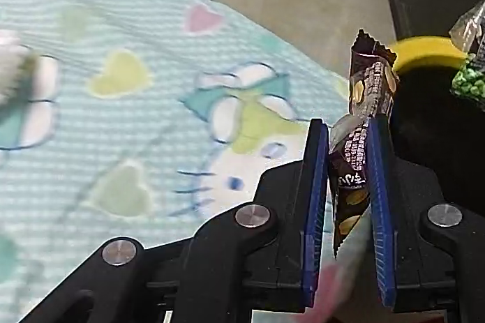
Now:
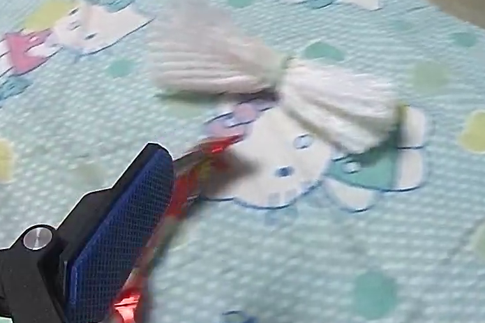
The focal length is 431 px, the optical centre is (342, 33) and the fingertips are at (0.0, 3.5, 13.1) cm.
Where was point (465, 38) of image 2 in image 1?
out of view
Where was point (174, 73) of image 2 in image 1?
out of view
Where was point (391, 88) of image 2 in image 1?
[11, 42]
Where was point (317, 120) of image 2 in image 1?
out of view
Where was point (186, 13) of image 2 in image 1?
out of view
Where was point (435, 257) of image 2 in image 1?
[52, 215]
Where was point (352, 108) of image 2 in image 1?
out of view
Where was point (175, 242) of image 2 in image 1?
out of view
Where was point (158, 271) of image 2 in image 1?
out of view
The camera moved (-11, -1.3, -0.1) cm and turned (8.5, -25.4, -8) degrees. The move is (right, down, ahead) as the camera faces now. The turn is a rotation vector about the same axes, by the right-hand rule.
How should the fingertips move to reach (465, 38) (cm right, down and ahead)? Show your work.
In image 1: out of view, so can't triangulate
Depth ≈ 32.2 cm
Right of the camera ≈ 9.4 cm
Down from the camera ≈ 0.4 cm
Offset = (right, down, depth) − fingertips = (9.4, 0.4, 32.2) − (0.0, 3.5, 13.1) = (9.4, -3.1, 19.1) cm
Between the fingers? no
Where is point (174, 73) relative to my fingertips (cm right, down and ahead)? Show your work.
In image 1: out of view, so can't triangulate
Depth ≈ 22.2 cm
Right of the camera ≈ -9.2 cm
Down from the camera ≈ 2.2 cm
Offset = (right, down, depth) − fingertips = (-9.2, 2.2, 22.2) − (0.0, 3.5, 13.1) = (-9.2, -1.3, 9.1) cm
Between the fingers? no
